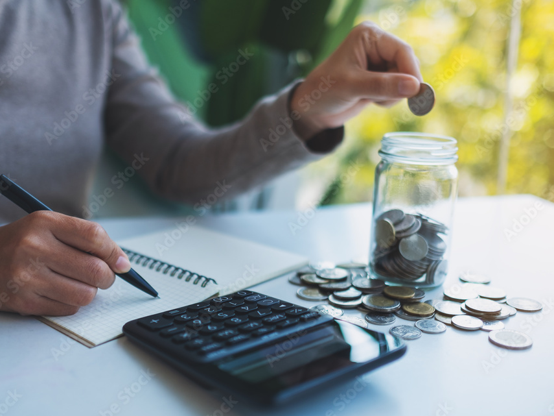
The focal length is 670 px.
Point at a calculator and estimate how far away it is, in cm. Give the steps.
Pixel: (262, 346)
Edges: (124, 333), (402, 354)
Span in the image = √((402 - 124)² + (354 - 333)²) = 279 px
Actual span ≈ 16.3 cm
Depth = focal length · actual span / span in the image = 670 · 16.3 / 279 = 39.1 cm
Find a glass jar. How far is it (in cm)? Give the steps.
Pixel: (413, 209)
Edges: (405, 284), (420, 134)
Span in the image = √((420 - 405)² + (284 - 134)²) = 151 px
Actual span ≈ 11.6 cm
Depth = focal length · actual span / span in the image = 670 · 11.6 / 151 = 51.5 cm
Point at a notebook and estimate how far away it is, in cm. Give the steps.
Pixel: (174, 278)
Edges: (46, 323), (304, 257)
Span in the image = √((304 - 46)² + (323 - 257)²) = 266 px
Actual span ≈ 21.1 cm
Depth = focal length · actual span / span in the image = 670 · 21.1 / 266 = 53.1 cm
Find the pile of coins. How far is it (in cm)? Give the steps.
Pixel: (409, 302)
Edges: (289, 279), (540, 310)
Span in the image = √((540 - 289)² + (310 - 279)²) = 253 px
Actual span ≈ 18.2 cm
Depth = focal length · actual span / span in the image = 670 · 18.2 / 253 = 48.2 cm
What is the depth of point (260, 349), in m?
0.389
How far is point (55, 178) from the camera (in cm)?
72.2
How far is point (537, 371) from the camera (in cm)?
40.1
